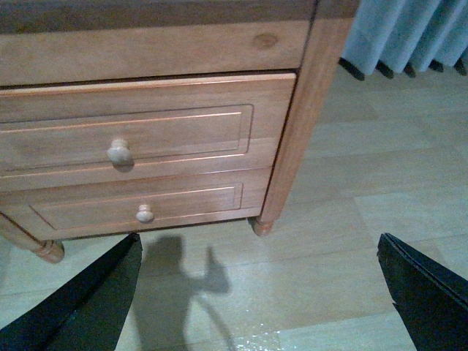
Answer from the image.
Is the gripper more to the left than the round wooden drawer knob seen at 119,153 is? No
Estimate depth: the round wooden drawer knob seen at 119,153. Use centimetres. Approx. 30.7 centimeters
